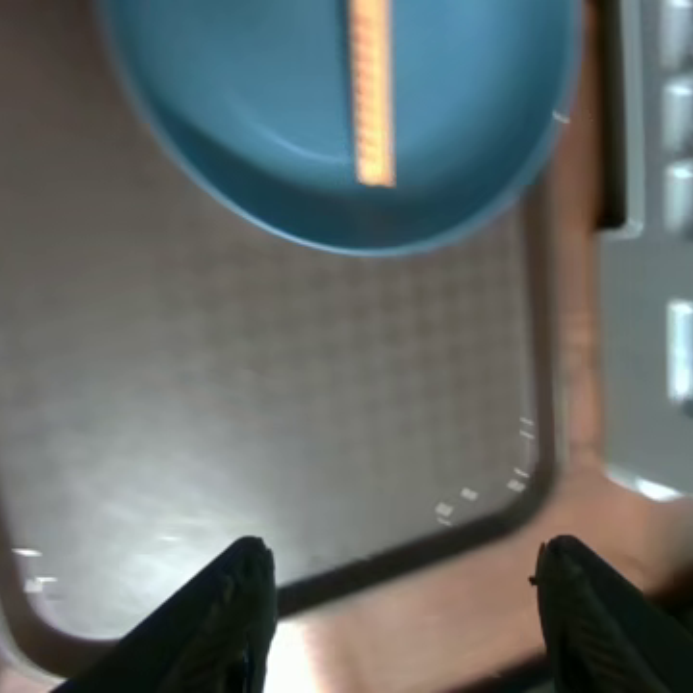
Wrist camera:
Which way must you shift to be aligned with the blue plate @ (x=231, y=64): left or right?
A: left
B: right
A

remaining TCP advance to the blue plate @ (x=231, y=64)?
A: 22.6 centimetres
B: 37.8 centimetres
A

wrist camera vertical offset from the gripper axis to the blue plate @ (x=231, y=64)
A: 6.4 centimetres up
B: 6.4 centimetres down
A

